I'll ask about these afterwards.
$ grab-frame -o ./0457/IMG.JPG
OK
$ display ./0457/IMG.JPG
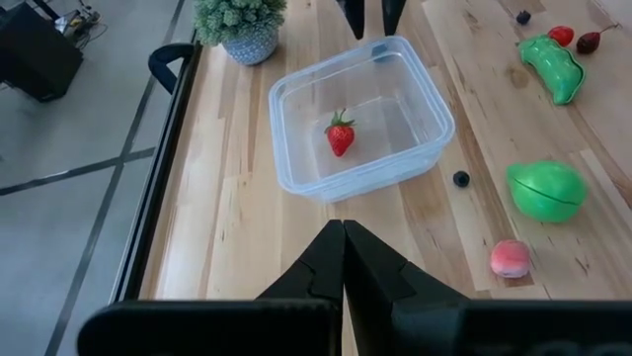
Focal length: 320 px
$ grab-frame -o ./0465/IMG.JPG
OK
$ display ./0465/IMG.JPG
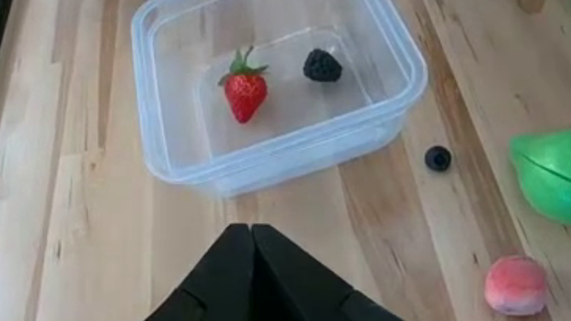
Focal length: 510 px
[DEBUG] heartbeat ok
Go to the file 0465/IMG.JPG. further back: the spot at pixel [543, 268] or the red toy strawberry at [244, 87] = The red toy strawberry at [244, 87].
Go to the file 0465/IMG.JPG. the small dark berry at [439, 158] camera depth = 325 mm.
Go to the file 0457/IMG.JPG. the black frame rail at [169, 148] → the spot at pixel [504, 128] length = 446 mm.
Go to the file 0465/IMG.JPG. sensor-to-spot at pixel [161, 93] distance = 351 mm.
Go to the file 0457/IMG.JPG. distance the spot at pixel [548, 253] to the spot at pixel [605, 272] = 36 mm.
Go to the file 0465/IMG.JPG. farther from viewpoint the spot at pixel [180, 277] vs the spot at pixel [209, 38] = The spot at pixel [209, 38].
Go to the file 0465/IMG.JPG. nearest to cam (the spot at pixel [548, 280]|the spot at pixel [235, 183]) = The spot at pixel [548, 280].
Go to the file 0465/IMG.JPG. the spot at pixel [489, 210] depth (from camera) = 306 mm.
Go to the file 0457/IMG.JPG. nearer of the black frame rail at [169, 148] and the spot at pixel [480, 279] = The spot at pixel [480, 279].
